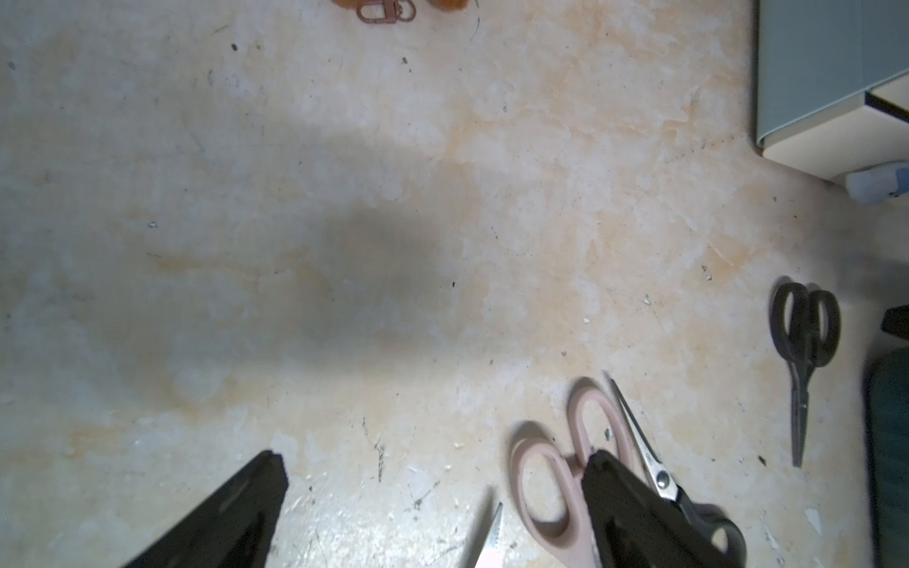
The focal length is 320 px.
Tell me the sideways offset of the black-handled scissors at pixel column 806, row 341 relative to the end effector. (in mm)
255 to the right
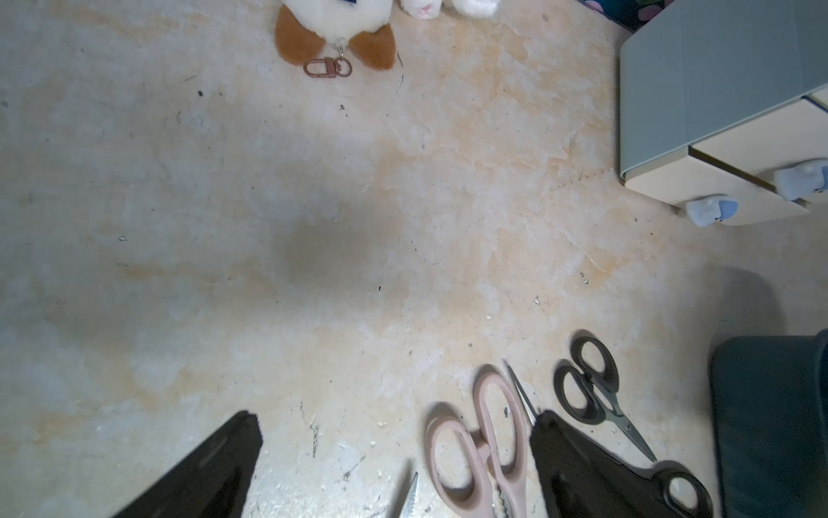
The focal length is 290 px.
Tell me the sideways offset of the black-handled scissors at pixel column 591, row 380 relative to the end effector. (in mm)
146 to the right
